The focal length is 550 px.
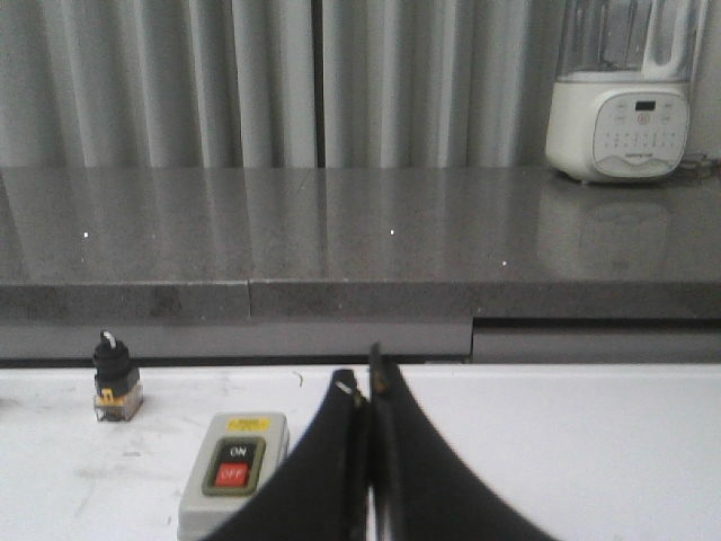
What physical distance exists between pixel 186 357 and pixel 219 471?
24.8cm

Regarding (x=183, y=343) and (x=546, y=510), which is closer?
(x=546, y=510)

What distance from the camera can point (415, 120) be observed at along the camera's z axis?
1.116 meters

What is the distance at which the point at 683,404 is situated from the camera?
19.76 inches

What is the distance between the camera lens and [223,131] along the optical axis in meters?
1.121

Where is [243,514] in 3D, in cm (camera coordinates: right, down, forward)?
(-1.3, 3.1, 6.7)

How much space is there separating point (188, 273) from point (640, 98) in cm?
70.5

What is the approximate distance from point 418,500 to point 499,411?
0.453 meters

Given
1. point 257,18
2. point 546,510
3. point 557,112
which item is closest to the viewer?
point 546,510

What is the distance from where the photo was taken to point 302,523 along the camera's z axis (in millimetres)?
64

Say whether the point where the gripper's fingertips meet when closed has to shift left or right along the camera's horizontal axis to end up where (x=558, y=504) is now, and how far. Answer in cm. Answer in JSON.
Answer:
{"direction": "right", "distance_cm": 13.7}

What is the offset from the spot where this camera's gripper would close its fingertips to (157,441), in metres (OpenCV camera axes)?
(-0.167, 0.119, 0.342)

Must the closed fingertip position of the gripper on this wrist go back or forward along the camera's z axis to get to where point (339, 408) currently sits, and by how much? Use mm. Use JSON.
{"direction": "back", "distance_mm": 23}

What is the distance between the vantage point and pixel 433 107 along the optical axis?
3.603 ft

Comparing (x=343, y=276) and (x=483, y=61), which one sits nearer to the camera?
(x=343, y=276)

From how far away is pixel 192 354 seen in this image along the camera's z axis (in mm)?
577

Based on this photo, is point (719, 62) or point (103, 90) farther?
point (103, 90)

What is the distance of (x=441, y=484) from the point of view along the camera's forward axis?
0.072 m

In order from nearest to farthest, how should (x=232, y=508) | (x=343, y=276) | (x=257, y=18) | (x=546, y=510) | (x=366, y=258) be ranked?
(x=232, y=508)
(x=546, y=510)
(x=343, y=276)
(x=366, y=258)
(x=257, y=18)

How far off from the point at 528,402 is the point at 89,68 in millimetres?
1003

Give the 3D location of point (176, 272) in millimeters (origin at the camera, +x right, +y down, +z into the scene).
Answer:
(-183, 15, 562)

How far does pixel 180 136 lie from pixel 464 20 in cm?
59.4

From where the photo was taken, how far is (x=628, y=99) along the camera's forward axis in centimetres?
84.1

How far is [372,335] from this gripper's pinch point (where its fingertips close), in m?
0.455

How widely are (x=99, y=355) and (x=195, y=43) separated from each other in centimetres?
75.8

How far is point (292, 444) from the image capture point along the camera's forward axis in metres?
0.452

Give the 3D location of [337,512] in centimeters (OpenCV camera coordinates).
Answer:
(-0.2, 3.0, 6.6)
